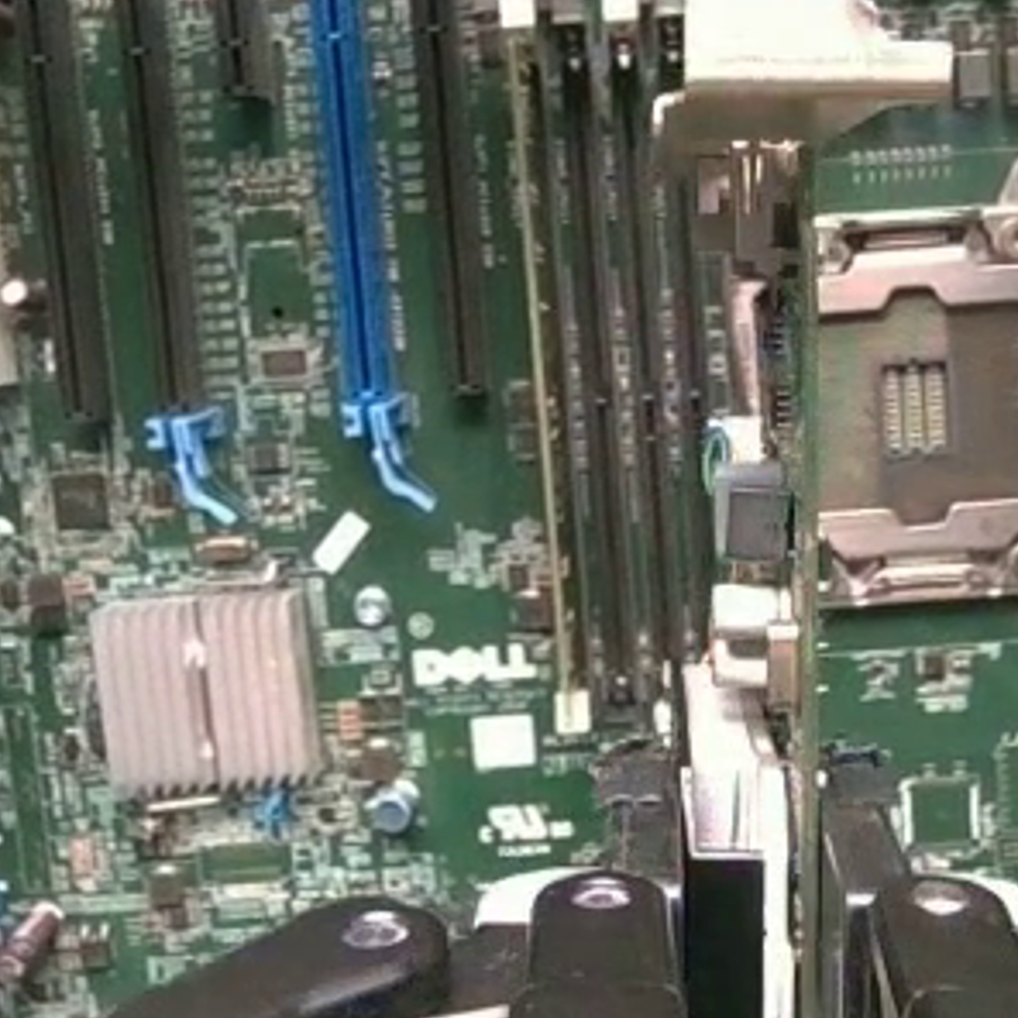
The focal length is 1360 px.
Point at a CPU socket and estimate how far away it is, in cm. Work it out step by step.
Position in the image: (954, 428)
Endpoints: (948, 210), (961, 599)
Size in pixels = √((961 − 948)² + (599 − 210)²) = 389 px
Real size ≈ 8.3 cm
Distance from the camera = focal length × real size / size in pixels = 1360 × 8.3 / 389 = 29.0 cm
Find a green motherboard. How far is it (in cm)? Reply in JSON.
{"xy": [190, 479], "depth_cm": 28.0}
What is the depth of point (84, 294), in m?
0.286
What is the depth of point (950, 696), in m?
0.300
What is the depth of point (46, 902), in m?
0.302
